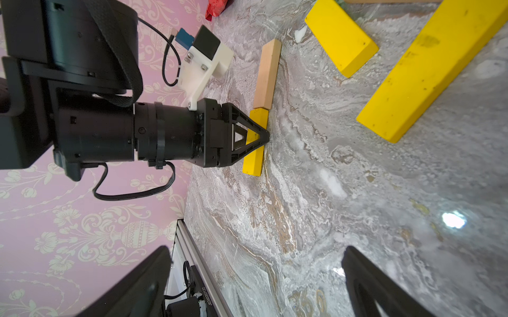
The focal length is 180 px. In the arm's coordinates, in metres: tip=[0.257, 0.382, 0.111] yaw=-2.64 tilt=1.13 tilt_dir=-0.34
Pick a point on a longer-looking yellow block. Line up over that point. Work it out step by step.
Longer-looking yellow block: pixel (464, 23)
Spot straight below the gripper: (351, 240)
Error right in the picture: about 0.089 m
Error up in the picture: about 0.117 m
Picture right, in the arm's axes = (cos(yaw), sin(yaw)) = (cos(-2.64), sin(-2.64)) = (-0.877, -0.481)
Picture up, in the arm's axes = (-sin(yaw), cos(yaw)) = (0.481, -0.877)
Move = error right * picture right + error up * picture up = 0.089 * (-0.877, -0.481) + 0.117 * (0.481, -0.877) = (-0.022, -0.145) m
New position = tip + move = (0.257, 0.382) + (-0.022, -0.145) = (0.235, 0.237) m
Distance to move = sqrt((-0.022)^2 + (-0.145)^2) = 0.147 m
Lined up to begin with (within 0.02 m)? 0.147 >= 0.02, so no
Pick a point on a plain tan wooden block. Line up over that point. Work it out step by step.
Plain tan wooden block: pixel (270, 53)
Spot straight below the gripper: (351, 240)
Error right in the picture: about -0.068 m
Error up in the picture: about 0.219 m
Picture right, in the arm's axes = (cos(yaw), sin(yaw)) = (cos(-2.64), sin(-2.64)) = (-0.877, -0.481)
Picture up, in the arm's axes = (-sin(yaw), cos(yaw)) = (0.481, -0.877)
Move = error right * picture right + error up * picture up = -0.068 * (-0.877, -0.481) + 0.219 * (0.481, -0.877) = (0.165, -0.159) m
New position = tip + move = (0.257, 0.382) + (0.165, -0.159) = (0.422, 0.223) m
Distance to move = sqrt(0.165^2 + (-0.159)^2) = 0.229 m
Lined up to begin with (within 0.02 m)? 0.229 >= 0.02, so no
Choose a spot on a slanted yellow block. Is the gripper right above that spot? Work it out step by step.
Slanted yellow block: pixel (350, 47)
Spot straight below the gripper: (351, 240)
Error right in the picture: about 0.030 m
Error up in the picture: about 0.150 m
Picture right, in the arm's axes = (cos(yaw), sin(yaw)) = (cos(-2.64), sin(-2.64)) = (-0.877, -0.481)
Picture up, in the arm's axes = (-sin(yaw), cos(yaw)) = (0.481, -0.877)
Move = error right * picture right + error up * picture up = 0.030 * (-0.877, -0.481) + 0.150 * (0.481, -0.877) = (0.046, -0.146) m
New position = tip + move = (0.257, 0.382) + (0.046, -0.146) = (0.303, 0.236) m
Distance to move = sqrt(0.046^2 + (-0.146)^2) = 0.153 m
Lined up (within 0.02 m)? 0.153 >= 0.02, so no
